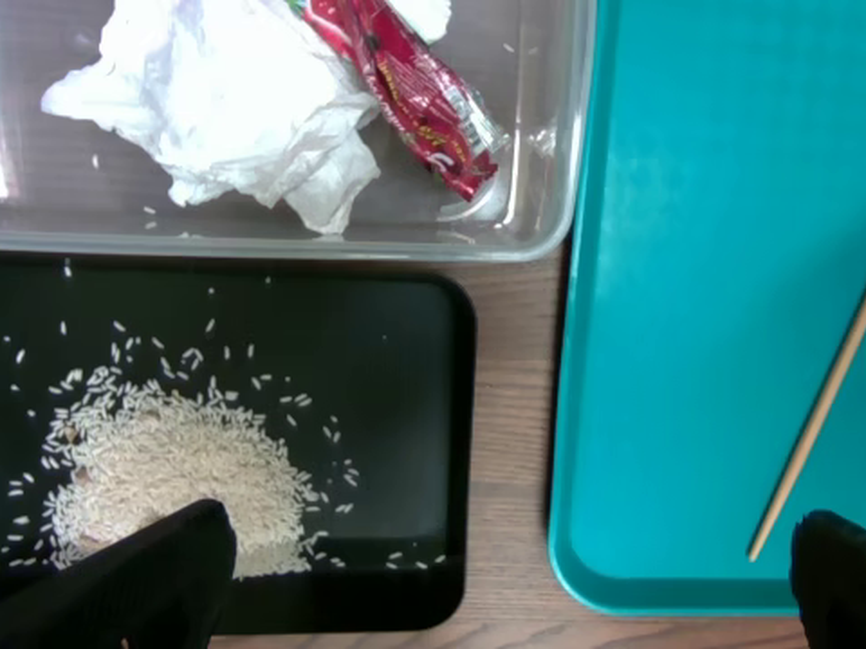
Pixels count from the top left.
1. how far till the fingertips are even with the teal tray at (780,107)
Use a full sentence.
The forward distance from the fingertips along the tool axis to the teal tray at (780,107) is 26 cm.
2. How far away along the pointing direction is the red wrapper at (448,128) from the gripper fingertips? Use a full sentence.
Projected onto the approach axis, the distance from the fingertips to the red wrapper at (448,128) comes to 21 cm.
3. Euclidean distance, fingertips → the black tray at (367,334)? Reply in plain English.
Straight-line range from the fingertips to the black tray at (367,334): 23 cm.
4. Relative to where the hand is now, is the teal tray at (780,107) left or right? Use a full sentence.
With the gripper as reference, the teal tray at (780,107) sits to the right.
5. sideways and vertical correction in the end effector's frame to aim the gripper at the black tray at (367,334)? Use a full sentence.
The alignment correction needed for the black tray at (367,334) in the gripper's frame is 8 cm left and 7 cm down.
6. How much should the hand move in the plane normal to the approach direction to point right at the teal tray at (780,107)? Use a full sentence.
To center the teal tray at (780,107) on the tool axis, the gripper moves 14 cm right and 4 cm up.
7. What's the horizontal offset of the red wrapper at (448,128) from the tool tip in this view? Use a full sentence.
I need to move sideways to line up with the red wrapper at (448,128), and the move is 3 cm left.
